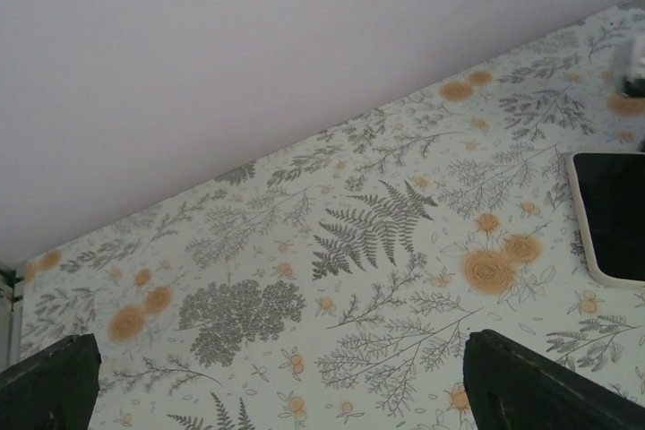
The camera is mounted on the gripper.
The horizontal offset in the image from the tool tip to the phone case at (604, 278) is 28.1 cm to the right.
Projected onto the approach axis, the distance from the fingertips to the phone case at (604, 278) comes to 20.8 cm.
